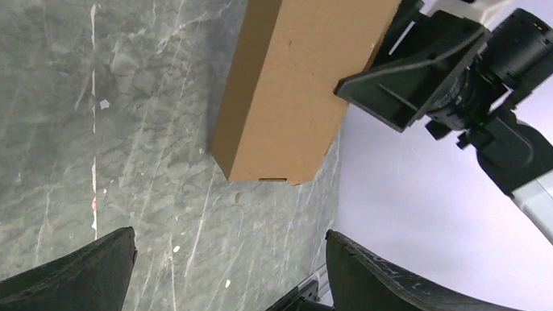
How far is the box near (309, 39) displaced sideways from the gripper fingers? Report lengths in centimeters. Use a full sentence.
The TCP must translate sideways to align with the box near (309, 39), by 5.3 cm right.
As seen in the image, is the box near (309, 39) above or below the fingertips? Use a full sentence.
In the image, the box near (309, 39) is above the fingertips.
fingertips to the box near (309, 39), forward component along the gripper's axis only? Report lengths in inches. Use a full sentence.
The gripper's remaining advance to be level with the box near (309, 39) is 6.6 in.
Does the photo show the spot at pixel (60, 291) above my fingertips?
No.
